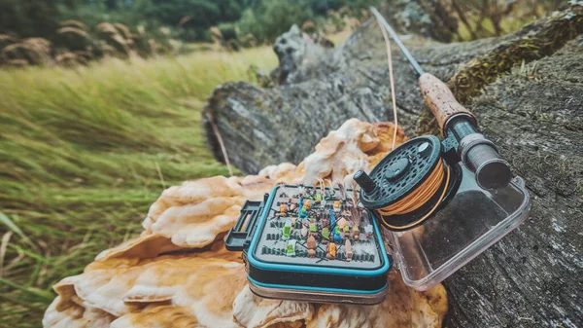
Is pixel (353, 127) nearer the camera than pixel (539, 252), or is it the reverse? -> pixel (539, 252)
Estimate depth: the reel spool. -> ~24.2 centimetres
How far is the reel spool at pixel (409, 184) from the clear plastic box lid at pixel (459, 232)? -> ~5.5 centimetres
Report the depth value at the clear plastic box lid at pixel (459, 232). -> ~26.2 centimetres
Depth of pixel (533, 255) from the viewer? -> ~24.0 centimetres
how far between pixel (539, 252) and pixel (548, 239) -> ~0.9 centimetres
